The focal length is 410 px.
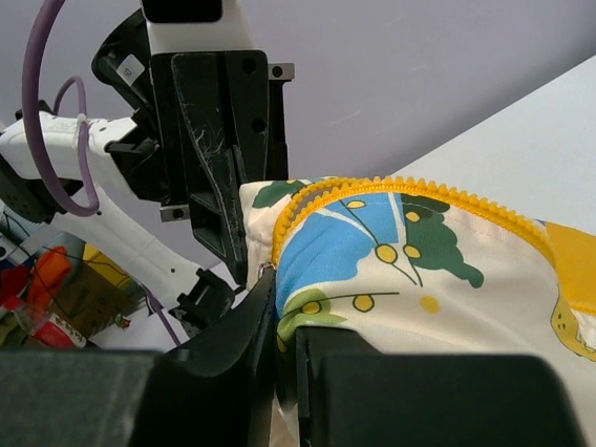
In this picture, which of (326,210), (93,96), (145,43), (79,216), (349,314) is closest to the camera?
(349,314)

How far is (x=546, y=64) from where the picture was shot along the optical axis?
2.469ft

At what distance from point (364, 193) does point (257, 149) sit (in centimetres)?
10.3

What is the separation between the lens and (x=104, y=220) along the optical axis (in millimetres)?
534

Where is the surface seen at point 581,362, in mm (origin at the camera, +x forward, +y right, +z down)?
(108, 77, 38)

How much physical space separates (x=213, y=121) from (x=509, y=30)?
0.718 m

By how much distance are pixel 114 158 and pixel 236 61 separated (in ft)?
0.662

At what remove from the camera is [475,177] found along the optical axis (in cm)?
64.6

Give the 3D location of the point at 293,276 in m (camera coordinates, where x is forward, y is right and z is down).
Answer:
(0.108, -0.001, 0.014)

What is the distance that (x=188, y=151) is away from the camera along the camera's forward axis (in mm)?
233

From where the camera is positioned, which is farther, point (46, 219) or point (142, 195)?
point (46, 219)

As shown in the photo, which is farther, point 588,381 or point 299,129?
point 299,129

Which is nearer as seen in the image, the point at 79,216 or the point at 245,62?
the point at 245,62

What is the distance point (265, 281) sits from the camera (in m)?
0.127

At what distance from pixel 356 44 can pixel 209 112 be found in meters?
0.596

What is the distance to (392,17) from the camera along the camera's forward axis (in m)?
0.709

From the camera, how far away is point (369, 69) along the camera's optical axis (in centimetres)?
75.5

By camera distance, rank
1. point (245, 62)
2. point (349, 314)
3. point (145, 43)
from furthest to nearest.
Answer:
point (145, 43), point (245, 62), point (349, 314)

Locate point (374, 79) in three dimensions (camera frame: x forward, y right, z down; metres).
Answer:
(0.763, 0.141, -0.267)

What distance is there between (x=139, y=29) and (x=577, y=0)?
76.8cm

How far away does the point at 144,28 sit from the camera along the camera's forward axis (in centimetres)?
27.9

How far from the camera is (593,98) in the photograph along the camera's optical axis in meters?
0.624

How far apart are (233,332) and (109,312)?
1082mm
